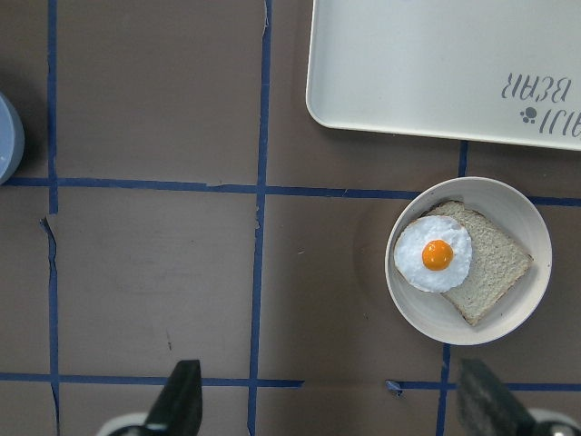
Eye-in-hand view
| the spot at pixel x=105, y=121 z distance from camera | 19.1 in |
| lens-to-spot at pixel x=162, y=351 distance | 20.2 in |
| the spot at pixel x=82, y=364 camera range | 20.2 in |
